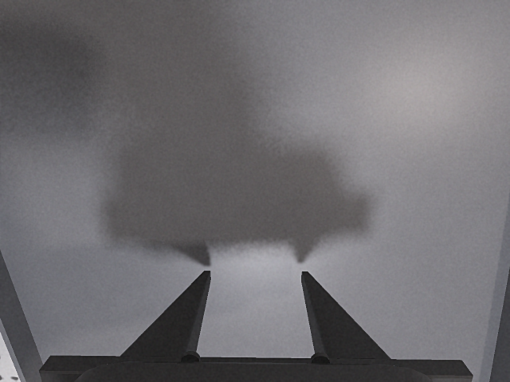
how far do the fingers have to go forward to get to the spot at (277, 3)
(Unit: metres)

About 0.012 metres.

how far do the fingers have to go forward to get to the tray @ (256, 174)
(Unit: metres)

About 0.010 metres.

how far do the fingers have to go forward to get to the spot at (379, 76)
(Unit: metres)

About 0.013 metres.

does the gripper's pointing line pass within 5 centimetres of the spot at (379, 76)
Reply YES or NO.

NO.

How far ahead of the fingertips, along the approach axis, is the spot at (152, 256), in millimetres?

About 6 millimetres.

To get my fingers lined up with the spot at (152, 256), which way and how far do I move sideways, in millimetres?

Left 49 millimetres.

